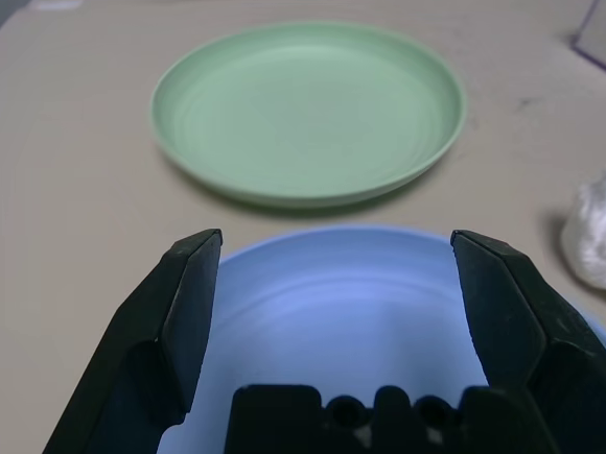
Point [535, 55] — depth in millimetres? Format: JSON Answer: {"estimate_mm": 324}
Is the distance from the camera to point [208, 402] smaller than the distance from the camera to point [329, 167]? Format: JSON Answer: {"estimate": true}
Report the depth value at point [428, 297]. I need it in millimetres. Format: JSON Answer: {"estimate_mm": 174}
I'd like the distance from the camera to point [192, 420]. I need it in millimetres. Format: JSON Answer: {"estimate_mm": 150}
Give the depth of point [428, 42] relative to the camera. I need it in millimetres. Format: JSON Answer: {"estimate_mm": 345}
